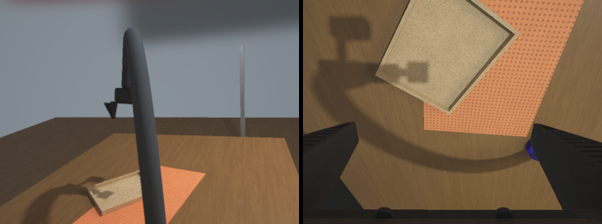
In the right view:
Find the depth of the tray seen at <444, 42>.
1. 0.32 metres 2. 0.22 metres 3. 0.14 metres 4. 0.48 metres
1. 0.32 metres
Find the depth of the spot at pixel <438, 21>.
1. 0.47 metres 2. 0.30 metres
2. 0.30 metres
Find the depth of the spot at pixel <497, 117>.
1. 0.43 metres 2. 0.65 metres
1. 0.43 metres
Find the depth of the spot at pixel <515, 142>.
1. 0.48 metres 2. 0.30 metres 3. 0.77 metres 4. 1.23 metres
1. 0.48 metres
Find the depth of the spot at pixel <543, 37>.
1. 0.59 metres 2. 0.32 metres
2. 0.32 metres
Find the depth of the spot at pixel <541, 30>.
1. 0.31 metres 2. 0.19 metres
1. 0.31 metres
What's the camera's distance to the spot at pixel <585, 124>?
1. 0.44 metres 2. 0.87 metres 3. 3.39 metres 4. 1.71 metres
1. 0.44 metres
Estimate the distance from the camera to the spot at pixel <487, 119>.
1. 0.44 metres 2. 1.07 metres 3. 1.68 metres 4. 0.68 metres
1. 0.44 metres
